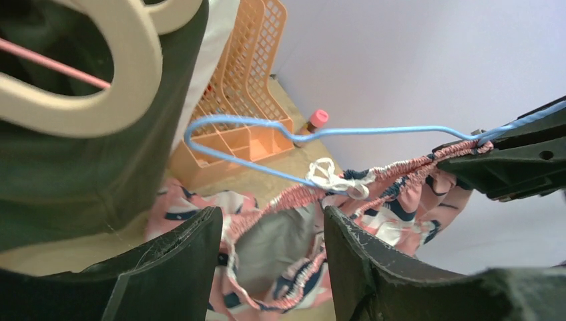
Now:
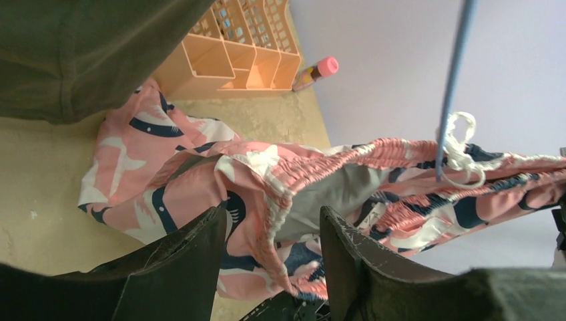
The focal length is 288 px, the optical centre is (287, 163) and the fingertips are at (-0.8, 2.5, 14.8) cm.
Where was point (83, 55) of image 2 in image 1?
[110, 184]
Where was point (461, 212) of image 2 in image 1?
[398, 211]
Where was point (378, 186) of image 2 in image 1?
[311, 218]
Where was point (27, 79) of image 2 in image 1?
[86, 208]
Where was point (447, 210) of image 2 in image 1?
[389, 214]
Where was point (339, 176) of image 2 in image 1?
[289, 220]
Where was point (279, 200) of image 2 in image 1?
[228, 248]
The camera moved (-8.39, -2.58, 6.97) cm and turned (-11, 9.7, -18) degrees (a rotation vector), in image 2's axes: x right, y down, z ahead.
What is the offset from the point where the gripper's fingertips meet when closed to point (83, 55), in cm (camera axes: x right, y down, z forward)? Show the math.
In image 1: (110, 184)
Lens distortion: small
With the camera's turn undone = (110, 184) rotated by (11, -9.7, 18) degrees = (41, 55)
Disparity in x = 41 - 83 = -42 px
Pixels from centre = 41 - 287 = -246 px
Depth = (focal length × move right - pixels from centre × move ahead) / disparity = (288 × (-8.39) - (-246) × 6.97) / (-42) = (-2416.32 - (-1714.62)) / (-42) = -701.7 / (-42) = 16.7 cm
Right of the camera ≈ -12.1 cm
Down from the camera ≈ -6.3 cm
From the fingertips = (right, down, depth) - fingertips = (-12.1, -6.3, 16.7) - (-0.8, 2.5, 14.8) = (-11.3, -8.8, 1.9) cm
Between the fingers? no
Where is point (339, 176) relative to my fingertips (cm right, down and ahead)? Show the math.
In image 1: (289, 220)
Lens distortion: small
With the camera's turn undone = (289, 220) rotated by (11, -9.7, 18) degrees = (232, 155)
Disparity in x = 232 - 339 = -107 px
Pixels from centre = 232 - 287 = -55 px
Depth = (focal length × move right - pixels from centre × move ahead) / disparity = (288 × (-8.39) - (-55) × 6.97) / (-107) = (-2416.32 - (-383.35)) / (-107) = -2032.97 / (-107) = 19.0 cm
Right of the camera = (x - centre x) × depth / focal length = (339 - 287) × 19.0 / 288 = 3.4 cm
Down from the camera = (y - centre y) × depth / focal length = (176 - 163) × 19.0 / 288 = 0.9 cm
From the fingertips = (right, down, depth) - fingertips = (3.4, 0.9, 19.0) - (-0.8, 2.5, 14.8) = (4.2, -1.6, 4.2) cm
Between the fingers? no
